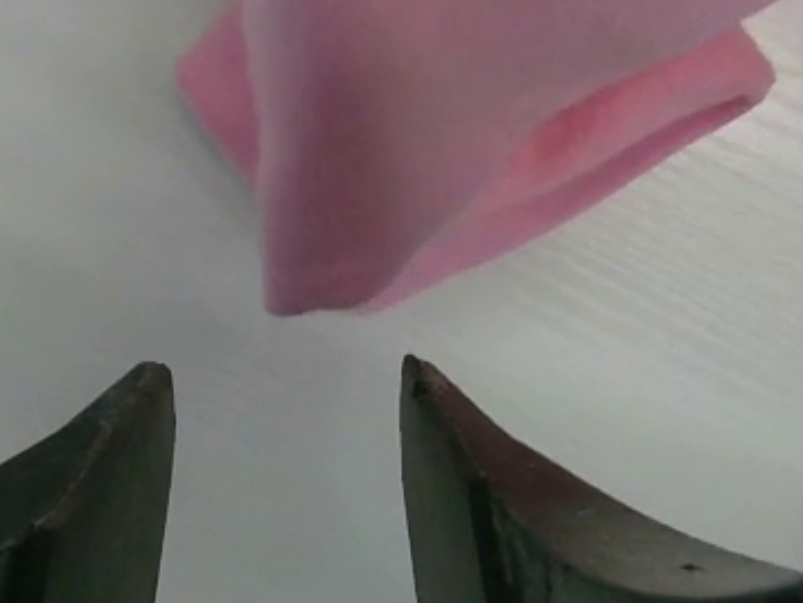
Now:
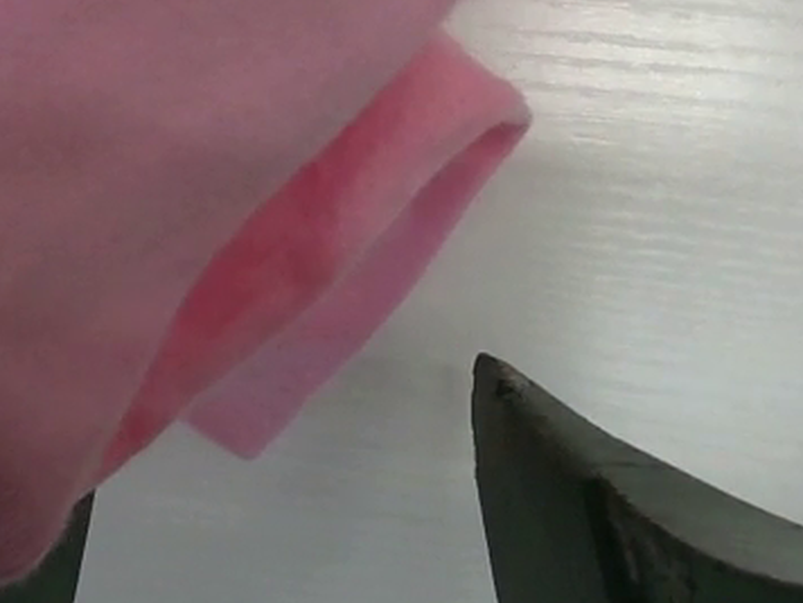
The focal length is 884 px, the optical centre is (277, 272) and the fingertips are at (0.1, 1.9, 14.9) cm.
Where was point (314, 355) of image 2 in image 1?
[472, 244]
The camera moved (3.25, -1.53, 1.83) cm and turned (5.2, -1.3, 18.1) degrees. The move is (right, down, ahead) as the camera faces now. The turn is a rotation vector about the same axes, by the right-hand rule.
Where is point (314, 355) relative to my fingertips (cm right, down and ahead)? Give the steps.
Same point in image 1: (472, 244)
Lens distortion: small
Without the rotation = (472, 244) rotated by (-5.2, 1.3, -18.1) degrees = (487, 260)
Shift in x = 487 − 314 = 173 px
Pixels from centre = 487 − 277 = 210 px
Depth = (focal length × move right − pixels from centre × move ahead) ÷ shift = (884 × 3.25 − 210 × 1.83) ÷ 173 = (2873 − 384.3) ÷ 173 = 2488.7 ÷ 173 = 14.4 cm
Right of the camera = (x − centre x) × depth ÷ focal length = (314 − 277) × 14.4 ÷ 884 = 0.6 cm
Down from the camera = (y − centre y) × depth ÷ focal length = (355 − 272) × 14.4 ÷ 884 = 1.4 cm
From the fingertips = (right, down, depth) − fingertips = (0.6, 1.4, 14.4) − (0.1, 1.9, 14.9) = (0.5, -0.5, -0.5) cm
Would the fingertips close on that exact spot? yes
